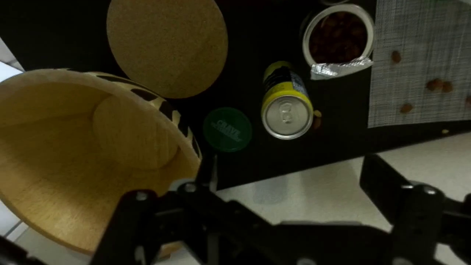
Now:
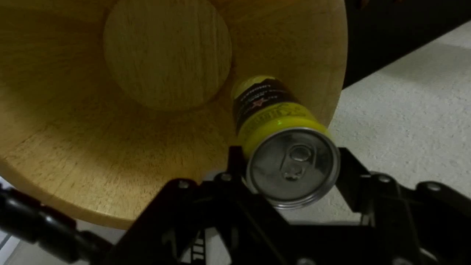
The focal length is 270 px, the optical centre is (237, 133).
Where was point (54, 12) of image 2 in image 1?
[55, 115]
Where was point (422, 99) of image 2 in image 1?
[298, 215]
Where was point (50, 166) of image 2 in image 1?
[36, 204]
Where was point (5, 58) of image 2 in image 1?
[20, 145]
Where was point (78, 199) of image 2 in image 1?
[49, 227]
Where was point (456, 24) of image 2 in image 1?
[371, 151]
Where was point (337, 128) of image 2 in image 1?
hidden
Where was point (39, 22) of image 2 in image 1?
[44, 123]
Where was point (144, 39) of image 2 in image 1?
[119, 123]
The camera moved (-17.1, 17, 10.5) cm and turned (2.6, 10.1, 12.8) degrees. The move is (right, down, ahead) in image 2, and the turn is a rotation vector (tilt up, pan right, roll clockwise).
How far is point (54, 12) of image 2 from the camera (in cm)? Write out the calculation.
Same point in image 1: (55, 115)
Lens distortion: small
Corrected for the turn = (55, 115) rotated by (-2.6, -10.1, -12.8) degrees = (-22, 178)
Disparity in y = 178 - 12 = 166 px
Pixels from centre = 178 - 133 = 45 px
Depth = (focal length * move down - pixels from centre * move ahead) / disparity = (270 * 17 - 45 * 10.5) / 166 = (4590 - 472.5) / 166 = 4117.5 / 166 = 24.8 cm
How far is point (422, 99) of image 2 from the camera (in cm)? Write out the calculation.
Same point in image 1: (298, 215)
Lens distortion: small
Corrected for the turn = (298, 215) rotated by (-2.6, -10.1, -12.8) degrees = (268, 216)
Disparity in x = 268 - 422 = -154 px
Pixels from centre = 268 - 237 = 31 px
Depth = (focal length * move right - pixels from centre * move ahead) / disparity = (270 * (-17.1) - 31 * 10.5) / (-154) = (-4617 - 325.5) / (-154) = -4942.5 / (-154) = 32.1 cm
